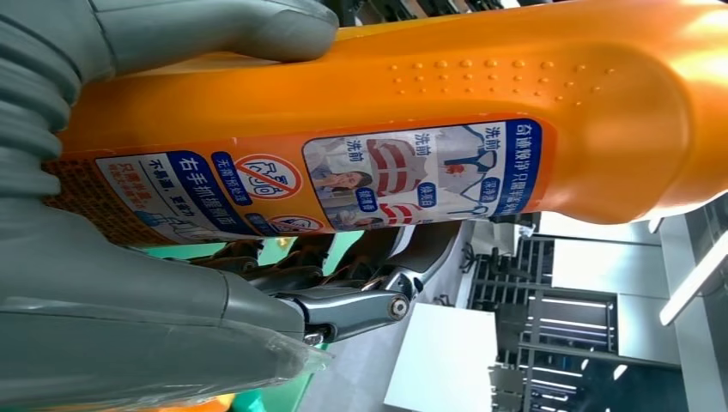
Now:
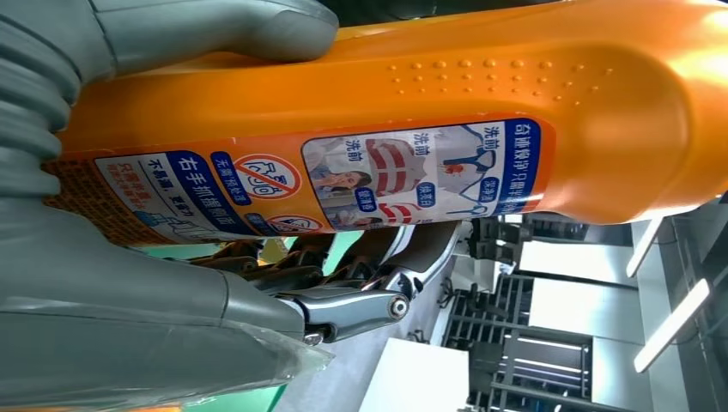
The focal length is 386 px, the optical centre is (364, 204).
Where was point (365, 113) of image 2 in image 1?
moved
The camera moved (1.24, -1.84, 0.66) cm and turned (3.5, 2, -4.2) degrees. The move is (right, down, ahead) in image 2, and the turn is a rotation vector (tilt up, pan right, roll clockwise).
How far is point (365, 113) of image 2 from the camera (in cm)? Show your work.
Same point in image 1: it moved, so can't triangulate
Depth ≈ 9.8 cm
